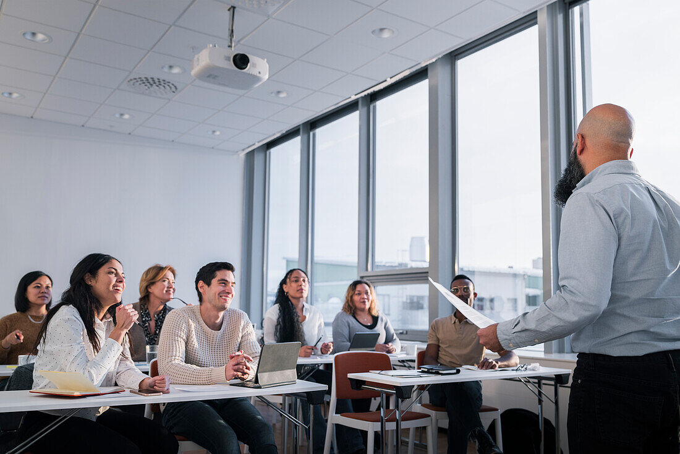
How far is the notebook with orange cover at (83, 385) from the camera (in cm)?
214.5
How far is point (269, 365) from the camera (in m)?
2.625
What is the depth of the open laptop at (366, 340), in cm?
450.4
